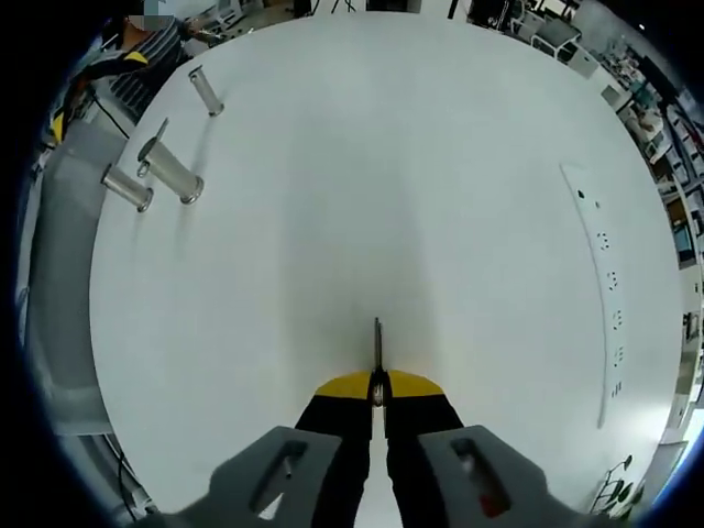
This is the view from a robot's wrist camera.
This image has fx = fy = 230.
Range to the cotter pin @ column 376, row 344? 12.6cm
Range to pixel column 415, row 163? 15.1cm
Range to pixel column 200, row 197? 14.4cm
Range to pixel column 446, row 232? 14.1cm
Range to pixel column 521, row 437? 11.1cm
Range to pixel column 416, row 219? 14.2cm
